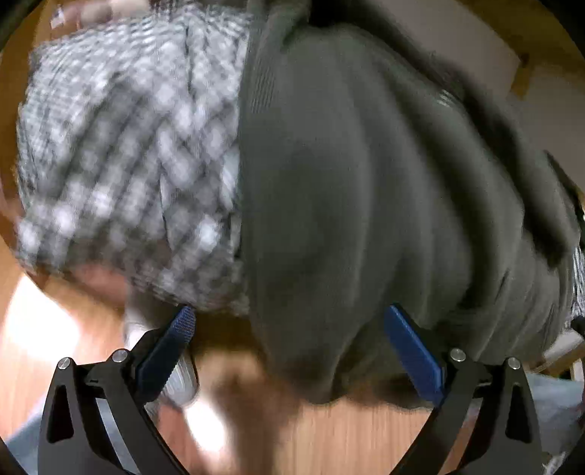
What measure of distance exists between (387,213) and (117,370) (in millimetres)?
140

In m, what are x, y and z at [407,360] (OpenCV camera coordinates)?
(0.048, 0.050, 0.078)

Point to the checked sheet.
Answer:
(123,162)

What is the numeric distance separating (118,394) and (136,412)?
0.010 m

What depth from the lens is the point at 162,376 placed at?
0.224 ft

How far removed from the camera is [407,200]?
4.59 inches

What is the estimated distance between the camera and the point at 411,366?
0.242 ft

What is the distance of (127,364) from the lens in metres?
0.056

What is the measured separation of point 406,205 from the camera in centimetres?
11.7

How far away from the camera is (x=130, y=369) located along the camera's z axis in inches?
2.20

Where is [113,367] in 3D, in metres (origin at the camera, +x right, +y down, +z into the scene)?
(-0.061, 0.044, 0.052)

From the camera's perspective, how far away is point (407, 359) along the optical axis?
0.256 feet

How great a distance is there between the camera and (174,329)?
8.7cm
